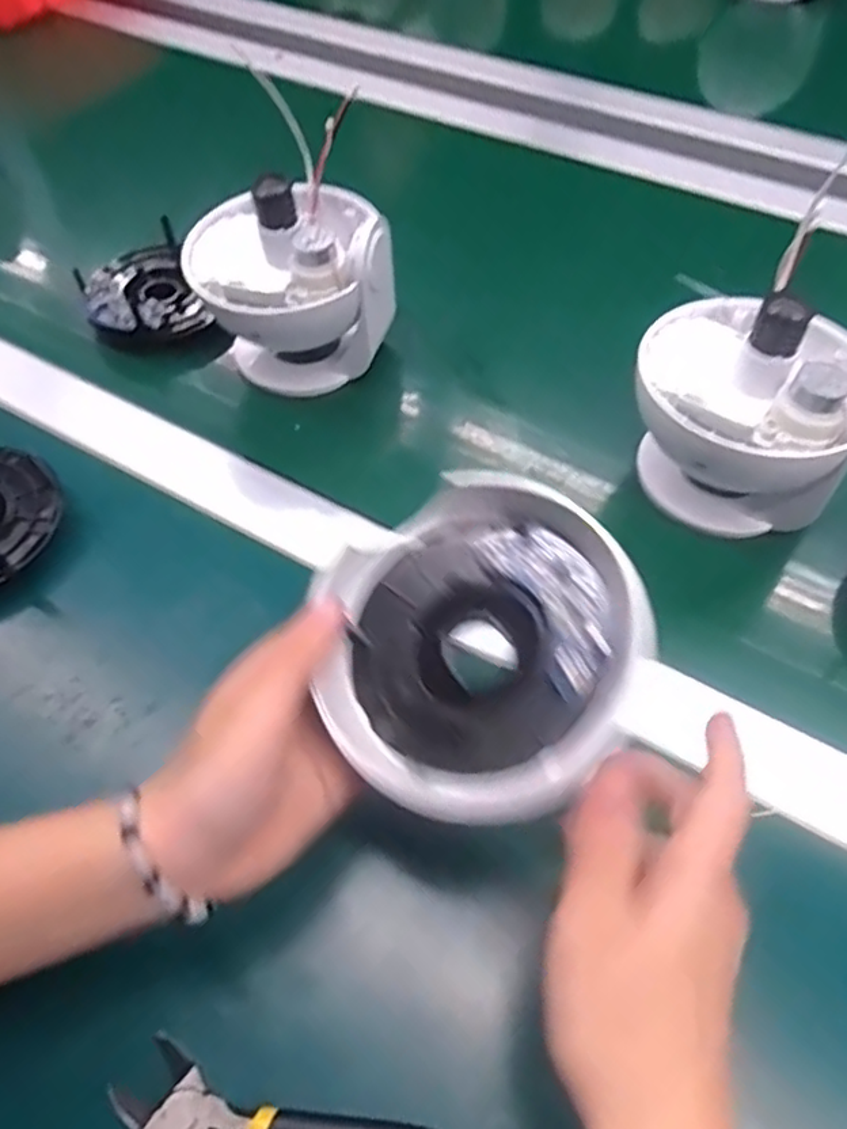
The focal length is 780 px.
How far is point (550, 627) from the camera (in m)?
0.277
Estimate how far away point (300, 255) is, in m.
0.427
